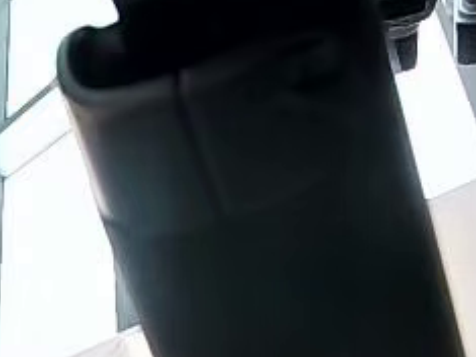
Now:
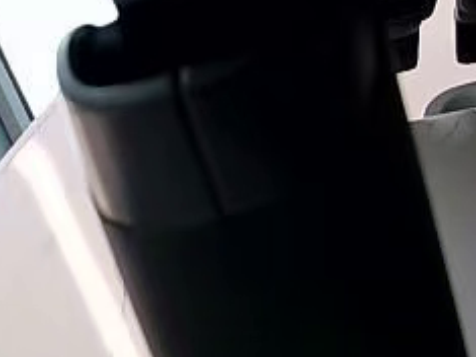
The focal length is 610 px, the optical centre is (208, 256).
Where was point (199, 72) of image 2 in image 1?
on the gripper
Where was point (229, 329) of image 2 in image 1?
on the gripper
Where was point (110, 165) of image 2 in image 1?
on the gripper
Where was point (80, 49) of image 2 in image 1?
on the gripper
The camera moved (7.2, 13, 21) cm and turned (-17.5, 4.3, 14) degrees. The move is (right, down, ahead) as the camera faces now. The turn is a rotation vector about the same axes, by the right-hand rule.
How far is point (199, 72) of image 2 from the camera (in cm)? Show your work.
Match in image 1: it moves with the camera, so can't triangulate
Depth by eye ≈ 4.8 cm
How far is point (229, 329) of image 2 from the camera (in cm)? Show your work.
Match in image 1: it moves with the camera, so can't triangulate
Depth by eye ≈ 5.1 cm
